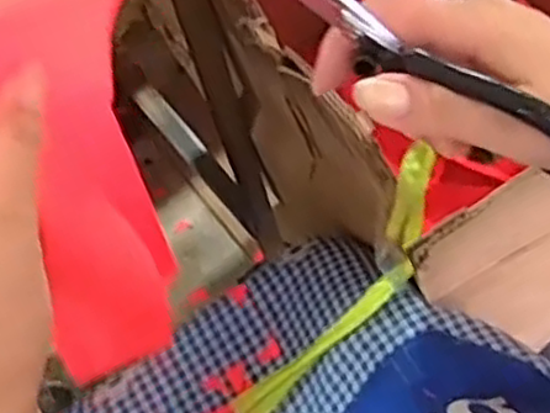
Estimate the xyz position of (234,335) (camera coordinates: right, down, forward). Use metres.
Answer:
(-0.029, 0.100, 0.674)

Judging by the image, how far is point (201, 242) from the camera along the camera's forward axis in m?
1.176

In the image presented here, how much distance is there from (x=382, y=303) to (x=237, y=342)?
13.0 cm

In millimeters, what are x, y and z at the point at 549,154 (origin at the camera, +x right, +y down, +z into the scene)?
(103, -19, 303)

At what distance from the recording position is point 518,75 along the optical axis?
0.301 m

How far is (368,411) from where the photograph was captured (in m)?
0.574

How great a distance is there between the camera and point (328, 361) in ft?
2.058

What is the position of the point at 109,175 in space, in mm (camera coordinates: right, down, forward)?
(-70, -14, 370)

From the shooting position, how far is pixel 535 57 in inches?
11.76

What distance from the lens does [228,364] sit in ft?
2.183

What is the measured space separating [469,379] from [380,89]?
31.8cm

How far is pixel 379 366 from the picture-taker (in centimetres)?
60.0

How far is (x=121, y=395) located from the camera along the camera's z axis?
0.658 m

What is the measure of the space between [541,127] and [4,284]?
0.193 m

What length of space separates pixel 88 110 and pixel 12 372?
0.111 m

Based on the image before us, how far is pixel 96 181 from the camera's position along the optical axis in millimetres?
367
